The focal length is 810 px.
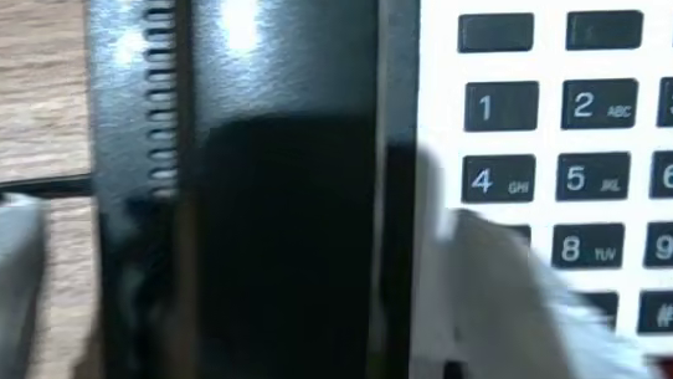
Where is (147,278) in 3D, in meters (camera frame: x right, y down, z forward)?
(-0.040, 0.019, 0.163)

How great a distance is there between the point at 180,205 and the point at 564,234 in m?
0.084

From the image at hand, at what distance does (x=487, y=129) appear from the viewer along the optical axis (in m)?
0.174

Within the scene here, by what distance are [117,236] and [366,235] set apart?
0.185ft

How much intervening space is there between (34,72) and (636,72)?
139mm

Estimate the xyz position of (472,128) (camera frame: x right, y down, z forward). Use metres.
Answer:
(0.026, -0.012, 0.173)

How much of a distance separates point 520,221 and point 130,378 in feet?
0.293

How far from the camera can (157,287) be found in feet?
0.533

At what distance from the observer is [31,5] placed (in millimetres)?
200

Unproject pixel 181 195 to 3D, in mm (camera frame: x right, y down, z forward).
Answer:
(-27, 1, 139)

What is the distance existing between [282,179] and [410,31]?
54 mm

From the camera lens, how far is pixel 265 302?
136 mm

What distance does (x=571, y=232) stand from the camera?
179 mm

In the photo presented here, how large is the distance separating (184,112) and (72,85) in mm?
81

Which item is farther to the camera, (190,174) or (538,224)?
(538,224)

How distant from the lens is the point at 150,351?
165 mm

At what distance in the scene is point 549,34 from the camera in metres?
0.174

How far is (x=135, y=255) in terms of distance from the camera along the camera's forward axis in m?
0.163

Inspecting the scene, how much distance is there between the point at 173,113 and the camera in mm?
159
